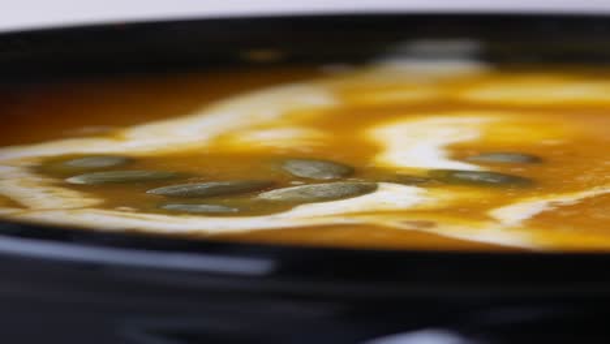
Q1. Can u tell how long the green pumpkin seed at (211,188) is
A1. 1.3 centimetres

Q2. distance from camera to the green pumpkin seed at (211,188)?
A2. 18.1 centimetres

